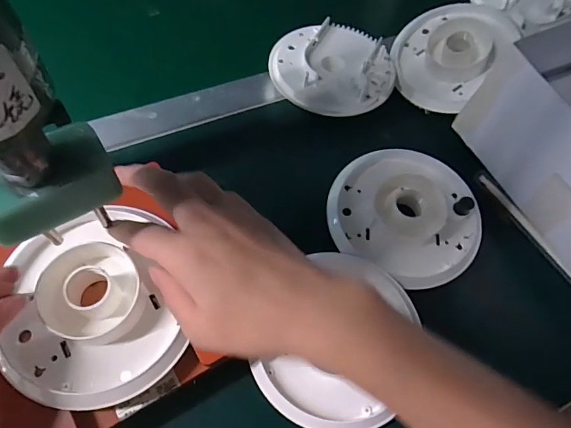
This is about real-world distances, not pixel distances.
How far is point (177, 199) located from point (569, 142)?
275 mm

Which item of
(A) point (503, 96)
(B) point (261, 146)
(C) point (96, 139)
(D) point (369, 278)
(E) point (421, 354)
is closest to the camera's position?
(C) point (96, 139)

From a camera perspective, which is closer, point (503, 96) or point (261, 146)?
point (503, 96)

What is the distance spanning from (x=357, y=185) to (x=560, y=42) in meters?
0.193

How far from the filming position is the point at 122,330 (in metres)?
0.218

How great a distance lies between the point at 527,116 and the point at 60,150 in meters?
0.323

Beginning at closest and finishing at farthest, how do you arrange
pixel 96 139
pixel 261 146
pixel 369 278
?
pixel 96 139, pixel 369 278, pixel 261 146

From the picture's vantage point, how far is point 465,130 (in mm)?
377

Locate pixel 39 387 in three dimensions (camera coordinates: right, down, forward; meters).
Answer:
(-0.141, 0.099, 0.212)

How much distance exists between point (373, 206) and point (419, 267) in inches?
2.46

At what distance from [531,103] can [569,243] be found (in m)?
0.113

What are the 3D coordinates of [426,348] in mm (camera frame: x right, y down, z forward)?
(73, 70, 209)

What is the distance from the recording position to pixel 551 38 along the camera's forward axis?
0.327 meters

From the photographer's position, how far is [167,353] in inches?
8.83

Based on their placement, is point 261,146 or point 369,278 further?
point 261,146

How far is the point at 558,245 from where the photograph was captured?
33.4 cm

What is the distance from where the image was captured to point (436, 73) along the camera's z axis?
423 millimetres

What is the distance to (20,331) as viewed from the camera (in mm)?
225

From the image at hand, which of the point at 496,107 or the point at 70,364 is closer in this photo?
the point at 70,364

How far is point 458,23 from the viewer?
415 mm

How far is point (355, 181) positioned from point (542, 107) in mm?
143

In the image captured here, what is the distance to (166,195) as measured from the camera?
0.671 feet

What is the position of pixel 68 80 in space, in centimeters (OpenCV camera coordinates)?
(-26.8, -16.4, 47.4)
